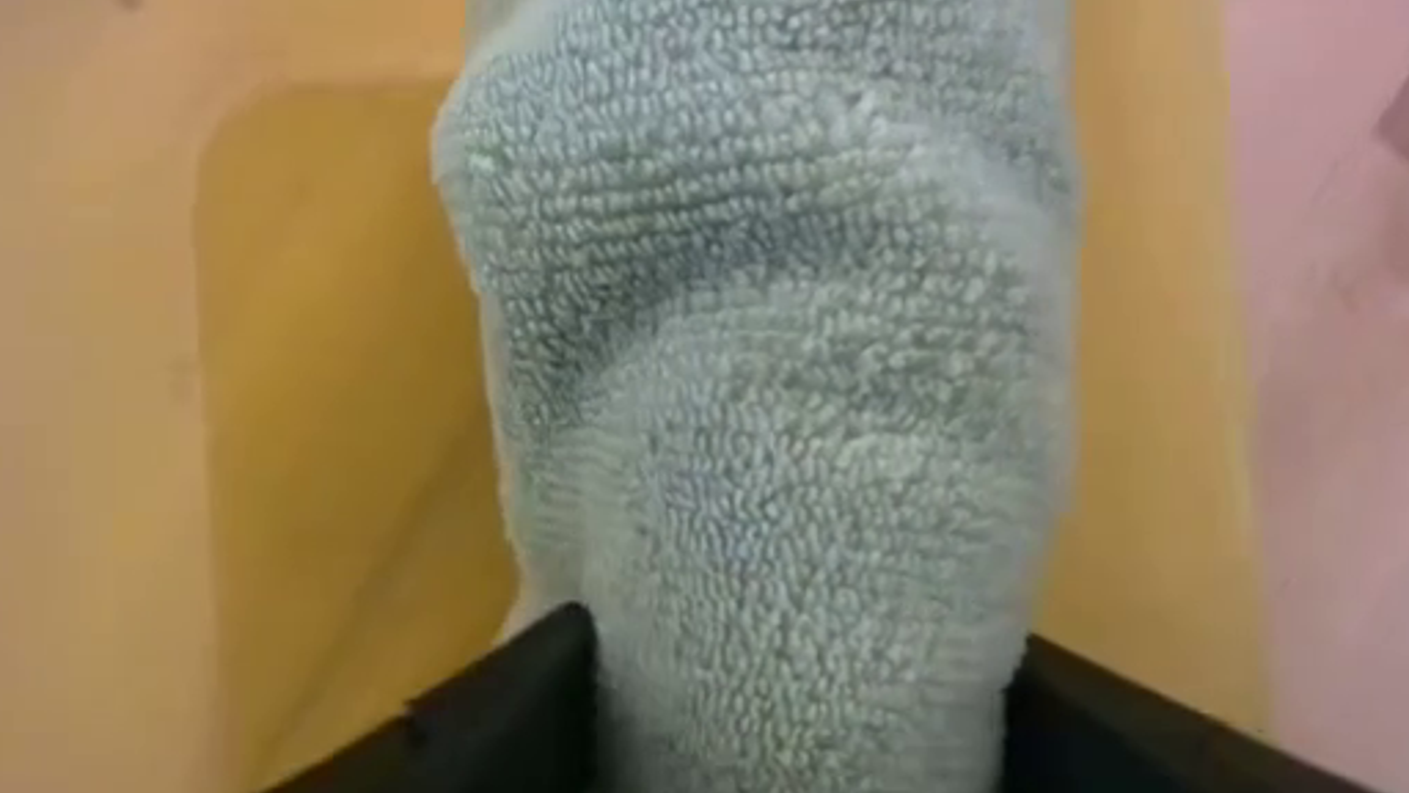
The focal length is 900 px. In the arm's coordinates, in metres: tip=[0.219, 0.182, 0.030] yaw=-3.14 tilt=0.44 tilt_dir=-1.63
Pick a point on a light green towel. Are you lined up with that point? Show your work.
Light green towel: pixel (771, 480)
Spot straight below the gripper: (775, 642)
Error right in the image ~ -0.004 m
Error up in the image ~ 0.018 m
Image right, in the arm's axes = (cos(yaw), sin(yaw)) = (cos(-3.14), sin(-3.14)) = (-1.000, -0.002)
Image up, in the arm's axes = (-sin(yaw), cos(yaw)) = (0.002, -1.000)
Move = error right * image right + error up * image up = -0.004 * (-1.000, -0.002) + 0.018 * (0.002, -1.000) = (0.004, -0.018) m
Target = tip + move = (0.219, 0.182) + (0.004, -0.018) = (0.223, 0.164) m
Distance to move = sqrt(0.004**2 + (-0.018)**2) = 0.018 m
Lined up (within 0.02 m)? 0.018 < 0.02, so yes
